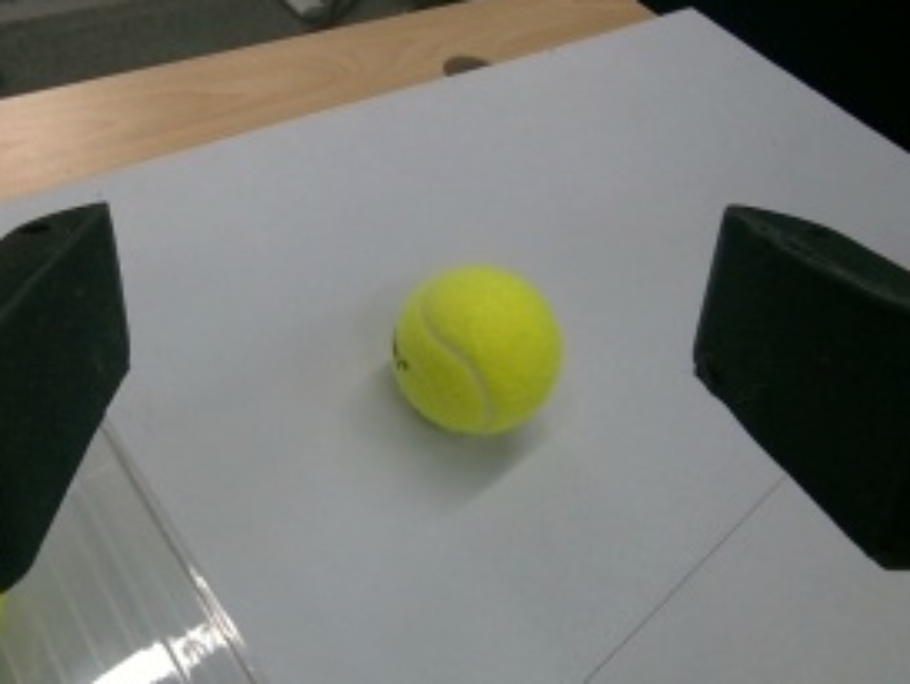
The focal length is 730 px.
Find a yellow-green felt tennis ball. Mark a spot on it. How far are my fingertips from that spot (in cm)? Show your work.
Where the fingertips would meet: pixel (398, 275), depth: about 10.8 cm
Yellow-green felt tennis ball: pixel (478, 348), depth: about 25.8 cm
Ahead = object depth - fingertip depth = 25.8 - 10.8 = 15.0 cm
Right of the fingertips: about 3.5 cm
Down from the fingertips: about 1.9 cm
Total distance = sqrt(ahead^2 + right^2 + down^2) = sqrt(15.0^2 + 3.5^2 + 1.9^2) = 15.5 cm
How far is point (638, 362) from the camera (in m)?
0.35
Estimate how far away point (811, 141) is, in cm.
52.5
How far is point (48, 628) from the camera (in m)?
0.22
